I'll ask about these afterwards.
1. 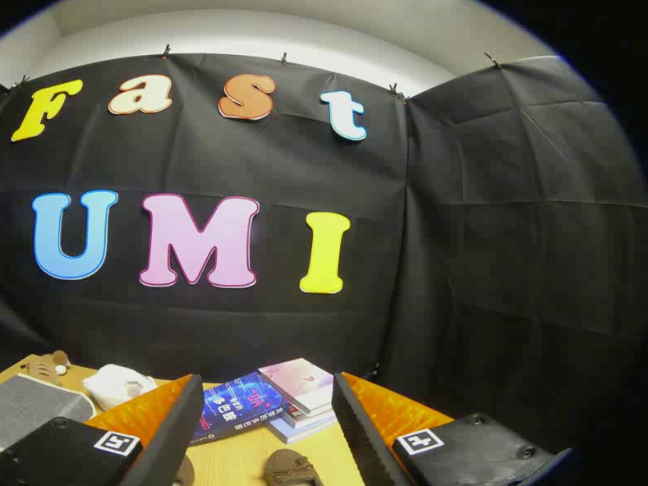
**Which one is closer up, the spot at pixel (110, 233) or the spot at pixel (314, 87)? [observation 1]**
The spot at pixel (110, 233)

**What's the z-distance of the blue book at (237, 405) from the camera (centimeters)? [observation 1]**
46.5 cm

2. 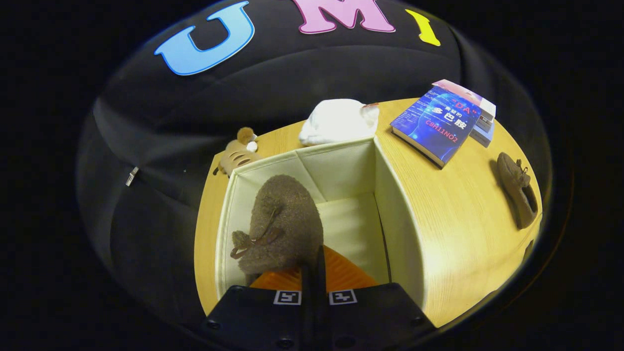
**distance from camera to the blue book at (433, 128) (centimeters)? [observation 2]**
29.5 cm

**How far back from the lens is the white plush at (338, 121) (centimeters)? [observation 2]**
29.8 cm

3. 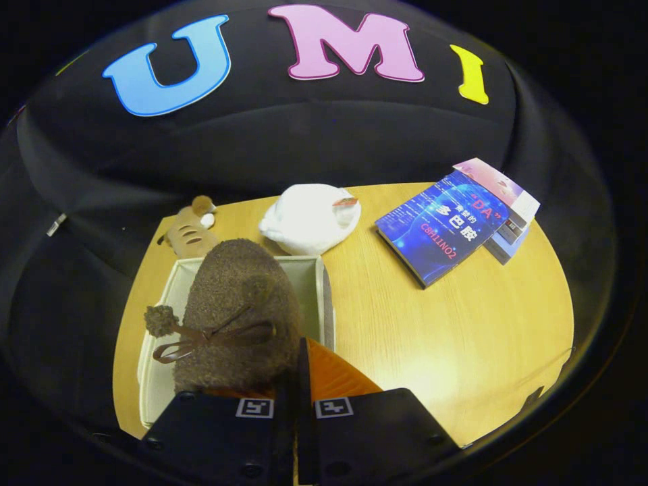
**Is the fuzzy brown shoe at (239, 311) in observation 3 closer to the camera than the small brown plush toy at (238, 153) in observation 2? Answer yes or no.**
Yes

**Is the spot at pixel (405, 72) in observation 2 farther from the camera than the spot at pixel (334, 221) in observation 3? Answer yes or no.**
Yes

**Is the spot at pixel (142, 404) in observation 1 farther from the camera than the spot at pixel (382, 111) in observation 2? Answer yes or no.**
No

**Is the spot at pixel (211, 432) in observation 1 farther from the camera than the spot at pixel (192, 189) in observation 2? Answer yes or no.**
No

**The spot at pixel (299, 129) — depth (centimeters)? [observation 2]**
50.2 cm

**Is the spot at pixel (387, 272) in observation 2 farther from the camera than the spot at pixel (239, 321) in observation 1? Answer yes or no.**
No

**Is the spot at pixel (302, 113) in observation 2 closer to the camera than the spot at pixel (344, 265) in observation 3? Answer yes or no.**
No

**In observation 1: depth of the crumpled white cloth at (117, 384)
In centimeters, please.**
38.8 cm

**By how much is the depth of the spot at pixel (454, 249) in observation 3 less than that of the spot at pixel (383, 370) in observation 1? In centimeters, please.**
66.2 cm

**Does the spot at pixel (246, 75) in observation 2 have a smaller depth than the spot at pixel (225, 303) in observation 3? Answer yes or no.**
No

